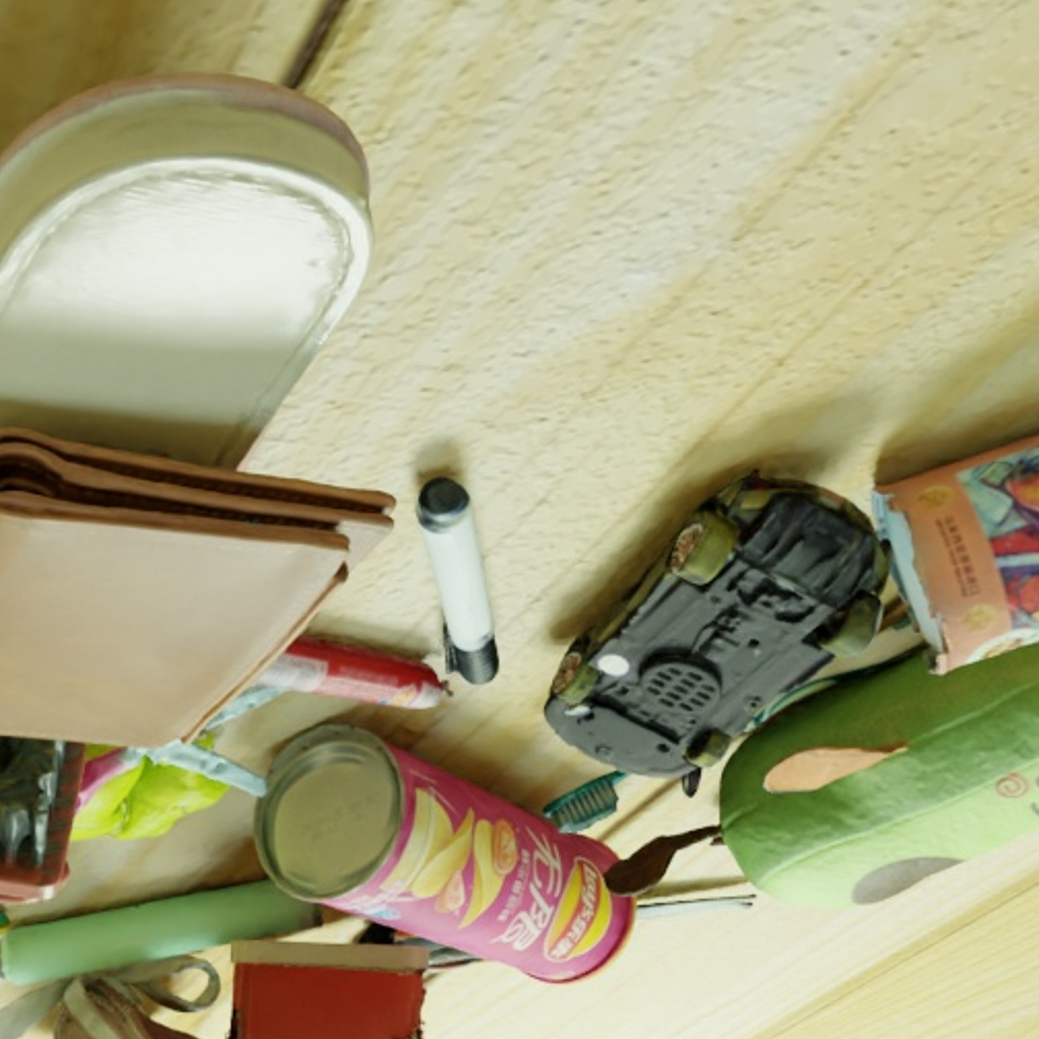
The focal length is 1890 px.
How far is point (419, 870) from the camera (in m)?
0.761
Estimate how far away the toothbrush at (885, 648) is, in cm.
75.9
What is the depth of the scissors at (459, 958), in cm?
97.1
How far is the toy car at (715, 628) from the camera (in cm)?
67.2
